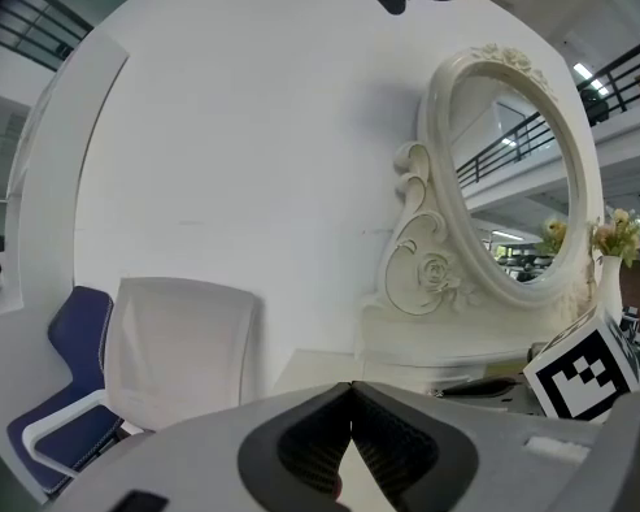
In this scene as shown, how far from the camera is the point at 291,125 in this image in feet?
1.274

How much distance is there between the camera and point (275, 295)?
392mm

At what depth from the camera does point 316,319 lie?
379 mm

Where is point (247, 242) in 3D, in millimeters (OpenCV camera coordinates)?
(-149, -29, 403)

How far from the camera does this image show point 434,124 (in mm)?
292

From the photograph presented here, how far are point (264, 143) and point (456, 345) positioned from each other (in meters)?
0.564

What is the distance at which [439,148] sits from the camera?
0.952 ft

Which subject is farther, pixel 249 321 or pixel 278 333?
pixel 278 333

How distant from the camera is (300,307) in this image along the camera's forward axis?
384mm

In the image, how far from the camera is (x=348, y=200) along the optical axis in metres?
0.372

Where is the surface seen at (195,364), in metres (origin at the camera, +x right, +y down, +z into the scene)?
(-0.261, 0.209, 0.337)

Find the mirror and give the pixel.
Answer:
(516, 169)

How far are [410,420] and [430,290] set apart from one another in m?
0.287

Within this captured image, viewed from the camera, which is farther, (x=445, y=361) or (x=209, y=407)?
(x=209, y=407)

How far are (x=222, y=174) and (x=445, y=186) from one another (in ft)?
1.472

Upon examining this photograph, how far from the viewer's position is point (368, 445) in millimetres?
71

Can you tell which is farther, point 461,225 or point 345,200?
point 345,200

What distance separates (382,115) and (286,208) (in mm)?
278
